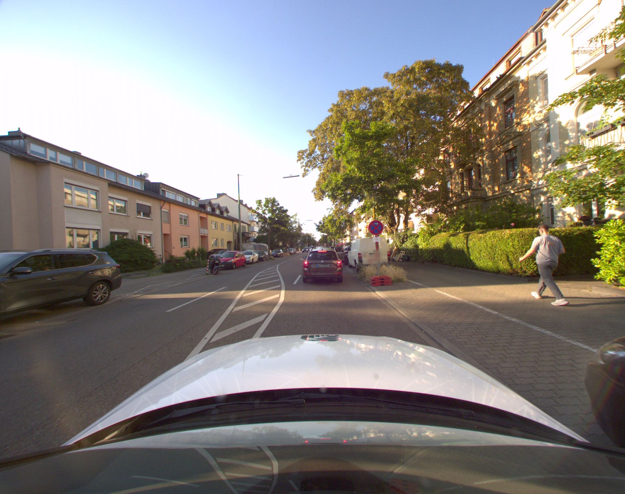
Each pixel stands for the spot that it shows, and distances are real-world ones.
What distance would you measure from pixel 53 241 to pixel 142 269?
5.47 m

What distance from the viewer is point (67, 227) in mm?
16501

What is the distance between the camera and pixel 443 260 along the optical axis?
12.8 meters

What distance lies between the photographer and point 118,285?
8.33 m

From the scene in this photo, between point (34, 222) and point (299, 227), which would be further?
point (299, 227)

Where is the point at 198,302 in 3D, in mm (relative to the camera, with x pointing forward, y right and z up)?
(6997, -3533, -1687)

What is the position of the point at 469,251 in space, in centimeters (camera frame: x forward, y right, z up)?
(1014, 663, -25)

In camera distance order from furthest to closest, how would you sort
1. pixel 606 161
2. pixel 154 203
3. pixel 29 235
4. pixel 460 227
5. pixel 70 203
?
pixel 154 203
pixel 70 203
pixel 29 235
pixel 460 227
pixel 606 161

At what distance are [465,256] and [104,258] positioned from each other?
1419 centimetres

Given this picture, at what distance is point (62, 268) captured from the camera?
6.54m

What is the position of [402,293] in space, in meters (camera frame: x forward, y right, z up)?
(7.24, 2.66, -1.48)

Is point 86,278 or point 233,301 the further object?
point 86,278

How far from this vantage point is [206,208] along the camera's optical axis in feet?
133

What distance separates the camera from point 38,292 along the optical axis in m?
5.95

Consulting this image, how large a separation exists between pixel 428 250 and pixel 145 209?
2798 cm

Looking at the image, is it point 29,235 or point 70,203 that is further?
point 70,203

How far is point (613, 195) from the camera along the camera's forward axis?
6.29 meters

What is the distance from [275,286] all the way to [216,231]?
36.8m

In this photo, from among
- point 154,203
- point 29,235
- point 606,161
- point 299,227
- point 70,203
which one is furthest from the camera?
point 299,227

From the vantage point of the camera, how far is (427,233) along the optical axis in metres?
14.8

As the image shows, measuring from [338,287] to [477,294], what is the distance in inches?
171

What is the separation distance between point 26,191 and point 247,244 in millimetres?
36913

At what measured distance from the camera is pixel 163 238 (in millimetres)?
29183
